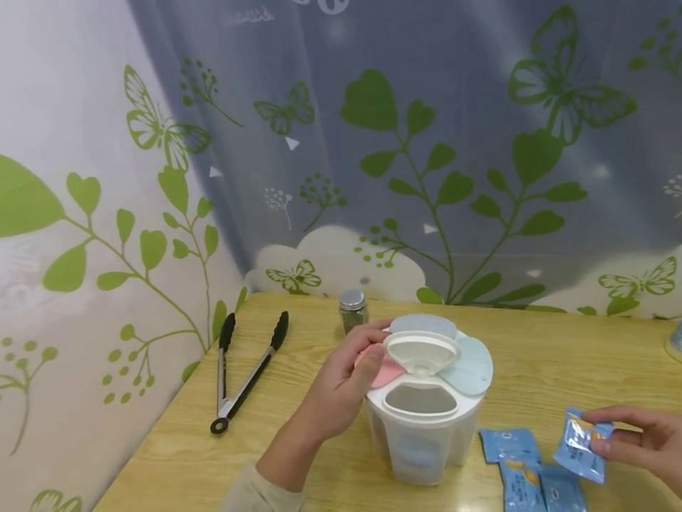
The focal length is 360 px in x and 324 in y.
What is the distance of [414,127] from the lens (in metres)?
0.486

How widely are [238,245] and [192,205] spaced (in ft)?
0.461

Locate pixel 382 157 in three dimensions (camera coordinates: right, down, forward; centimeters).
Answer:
(6.1, -16.1, 52.6)

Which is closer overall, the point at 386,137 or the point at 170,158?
the point at 386,137

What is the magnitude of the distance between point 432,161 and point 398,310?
324mm

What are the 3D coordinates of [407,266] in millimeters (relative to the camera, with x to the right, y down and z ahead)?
(123, 21, 648)

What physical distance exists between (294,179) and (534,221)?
381 mm

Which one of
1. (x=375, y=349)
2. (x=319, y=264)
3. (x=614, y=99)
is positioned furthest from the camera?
(x=319, y=264)

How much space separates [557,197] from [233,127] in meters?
0.495

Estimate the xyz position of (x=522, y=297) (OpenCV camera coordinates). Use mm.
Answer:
(334, 86, 631)

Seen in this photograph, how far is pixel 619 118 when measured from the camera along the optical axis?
1.368ft

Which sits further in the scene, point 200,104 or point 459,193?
point 200,104

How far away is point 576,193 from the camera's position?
46.9 centimetres

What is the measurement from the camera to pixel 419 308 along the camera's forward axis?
2.238 ft

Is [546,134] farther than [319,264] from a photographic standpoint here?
No

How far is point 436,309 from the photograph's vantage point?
68.4 centimetres

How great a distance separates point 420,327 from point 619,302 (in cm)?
43.4

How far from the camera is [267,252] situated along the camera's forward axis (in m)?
0.713

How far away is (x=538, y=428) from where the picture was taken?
45.9cm

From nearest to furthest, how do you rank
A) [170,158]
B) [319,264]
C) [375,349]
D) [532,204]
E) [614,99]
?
[375,349], [614,99], [532,204], [170,158], [319,264]

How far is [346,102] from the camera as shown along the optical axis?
48.9cm

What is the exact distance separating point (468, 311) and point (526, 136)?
0.368 meters

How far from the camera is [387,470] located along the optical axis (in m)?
0.439
